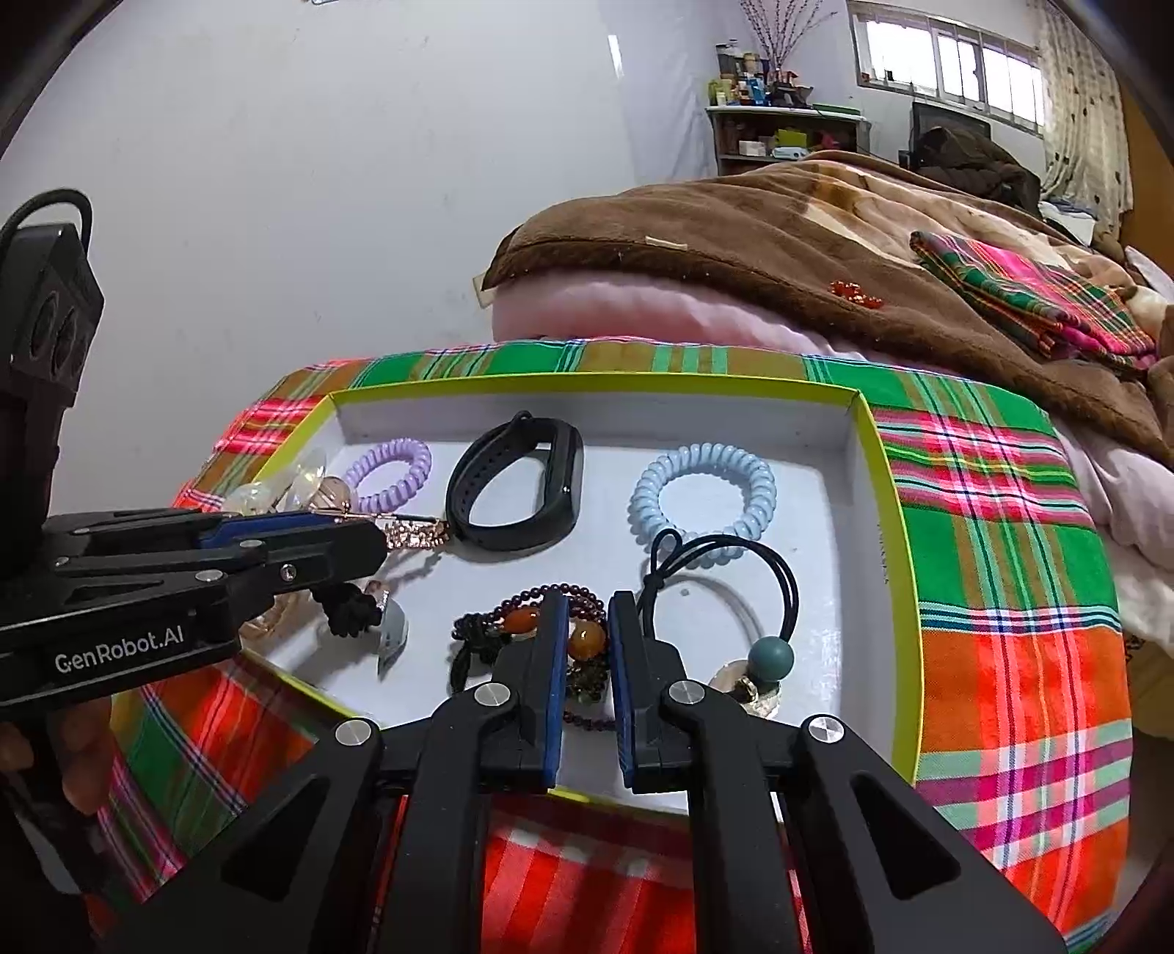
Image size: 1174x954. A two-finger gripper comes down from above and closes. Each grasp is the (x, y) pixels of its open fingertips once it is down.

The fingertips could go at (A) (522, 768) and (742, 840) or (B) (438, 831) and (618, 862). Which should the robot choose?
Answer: A

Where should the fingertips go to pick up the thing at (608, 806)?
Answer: [[619, 853], [637, 764]]

